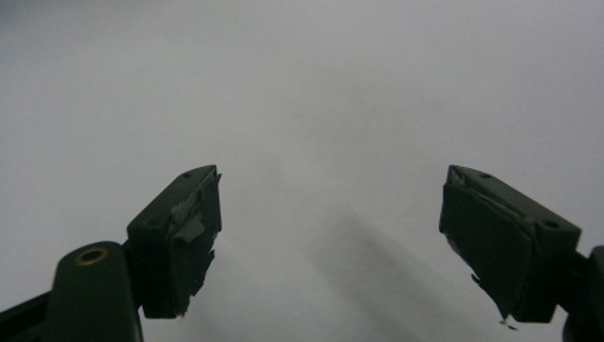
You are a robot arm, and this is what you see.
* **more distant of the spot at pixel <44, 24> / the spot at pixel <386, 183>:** the spot at pixel <44, 24>
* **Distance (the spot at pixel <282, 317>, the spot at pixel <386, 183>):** 7.6 cm
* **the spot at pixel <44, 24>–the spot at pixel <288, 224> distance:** 24.4 cm
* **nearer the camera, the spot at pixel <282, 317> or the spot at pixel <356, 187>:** the spot at pixel <282, 317>
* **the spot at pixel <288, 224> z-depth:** 14.4 cm
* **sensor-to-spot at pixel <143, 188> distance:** 15.9 cm
